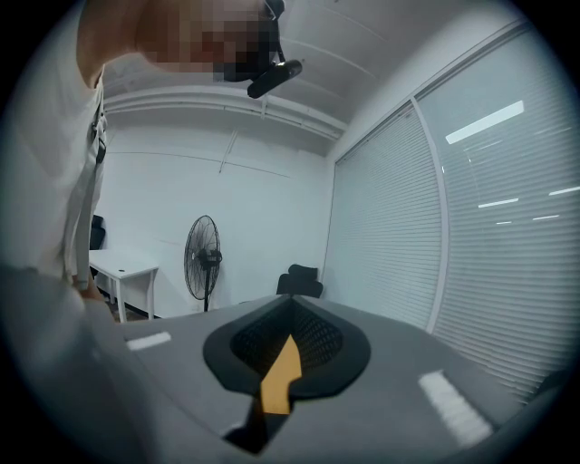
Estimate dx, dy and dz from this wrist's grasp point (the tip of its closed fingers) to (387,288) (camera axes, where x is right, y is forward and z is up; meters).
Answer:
(0.575, 0.574, -0.300)

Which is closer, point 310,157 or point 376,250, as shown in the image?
point 376,250

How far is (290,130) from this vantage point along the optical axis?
70.37 inches

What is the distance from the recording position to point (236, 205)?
1.538 m

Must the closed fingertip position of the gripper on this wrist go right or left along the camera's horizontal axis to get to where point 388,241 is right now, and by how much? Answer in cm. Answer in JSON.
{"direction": "right", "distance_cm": 61.0}

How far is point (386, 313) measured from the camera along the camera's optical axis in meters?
0.634

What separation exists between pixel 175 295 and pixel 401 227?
2.292 m

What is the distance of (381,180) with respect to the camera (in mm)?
864

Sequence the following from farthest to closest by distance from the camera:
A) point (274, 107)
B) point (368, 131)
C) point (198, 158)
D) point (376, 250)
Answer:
point (198, 158)
point (274, 107)
point (368, 131)
point (376, 250)

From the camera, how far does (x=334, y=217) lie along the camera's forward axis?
1420mm

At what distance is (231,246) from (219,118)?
1873 millimetres

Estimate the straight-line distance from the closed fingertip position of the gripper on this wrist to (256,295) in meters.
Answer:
1.643

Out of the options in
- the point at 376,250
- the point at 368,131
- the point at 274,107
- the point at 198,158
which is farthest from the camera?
the point at 198,158

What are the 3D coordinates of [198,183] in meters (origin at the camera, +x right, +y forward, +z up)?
(-1.138, 1.447, 0.562)

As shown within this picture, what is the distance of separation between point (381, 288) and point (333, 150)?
5.543ft

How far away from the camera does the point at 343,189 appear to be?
4.389 ft

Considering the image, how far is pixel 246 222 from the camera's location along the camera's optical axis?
155.2 cm

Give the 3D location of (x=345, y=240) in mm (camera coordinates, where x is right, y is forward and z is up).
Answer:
(484, 1178, -102)

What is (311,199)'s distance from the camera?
1.753 metres

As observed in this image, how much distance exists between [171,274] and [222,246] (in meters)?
0.747

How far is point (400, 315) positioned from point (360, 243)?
1.885 ft

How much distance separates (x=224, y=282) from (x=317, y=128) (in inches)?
84.99

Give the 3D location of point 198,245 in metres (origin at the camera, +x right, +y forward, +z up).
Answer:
(-1.033, 1.349, -0.176)

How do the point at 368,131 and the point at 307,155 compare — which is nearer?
the point at 368,131

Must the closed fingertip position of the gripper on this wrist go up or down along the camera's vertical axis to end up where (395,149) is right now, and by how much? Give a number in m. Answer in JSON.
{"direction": "up", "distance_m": 0.609}

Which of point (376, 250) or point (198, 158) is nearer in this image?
point (376, 250)

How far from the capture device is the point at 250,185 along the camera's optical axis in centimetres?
159.3
